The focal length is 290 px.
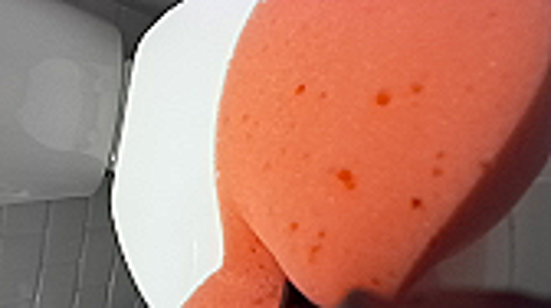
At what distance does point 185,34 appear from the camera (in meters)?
0.321

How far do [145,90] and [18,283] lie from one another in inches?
22.05

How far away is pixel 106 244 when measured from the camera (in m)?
0.710

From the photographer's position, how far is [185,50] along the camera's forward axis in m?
0.323

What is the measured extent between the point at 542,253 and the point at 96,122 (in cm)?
56.1

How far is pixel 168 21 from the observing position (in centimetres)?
33.9

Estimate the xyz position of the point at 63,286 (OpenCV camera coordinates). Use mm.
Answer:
(-475, 304, 662)

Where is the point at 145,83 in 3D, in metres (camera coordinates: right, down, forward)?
(-0.160, -0.096, 0.375)

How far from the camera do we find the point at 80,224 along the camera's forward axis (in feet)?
2.166

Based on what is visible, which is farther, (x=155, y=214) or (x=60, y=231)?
(x=60, y=231)

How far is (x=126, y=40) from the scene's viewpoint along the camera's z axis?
0.636 meters

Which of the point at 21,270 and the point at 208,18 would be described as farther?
the point at 21,270

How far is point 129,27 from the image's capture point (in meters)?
0.630

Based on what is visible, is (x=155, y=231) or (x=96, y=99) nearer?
(x=155, y=231)

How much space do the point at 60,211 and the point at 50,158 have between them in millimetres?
227

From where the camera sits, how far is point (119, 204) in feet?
1.338

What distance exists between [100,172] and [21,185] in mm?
113
